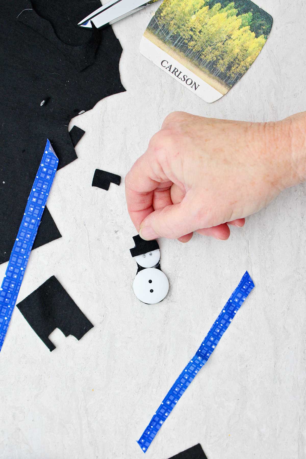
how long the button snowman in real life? The estimated length of the button snowman is 0.064 m.
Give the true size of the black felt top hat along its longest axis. In real life, the black felt top hat is about 0.026 m long.
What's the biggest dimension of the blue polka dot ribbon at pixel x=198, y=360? The real-world length of the blue polka dot ribbon at pixel x=198, y=360 comes to approximately 0.185 m.
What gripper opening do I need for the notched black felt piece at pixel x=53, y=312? The span of the notched black felt piece at pixel x=53, y=312 from edge to edge is 0.062 m.
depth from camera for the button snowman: The picture puts the button snowman at a depth of 0.464 m.
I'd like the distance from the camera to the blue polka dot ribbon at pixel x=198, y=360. The depth of the blue polka dot ribbon at pixel x=198, y=360 is 0.465 m.
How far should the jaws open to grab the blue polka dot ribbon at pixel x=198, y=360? Side to side, the width of the blue polka dot ribbon at pixel x=198, y=360 is about 0.012 m.
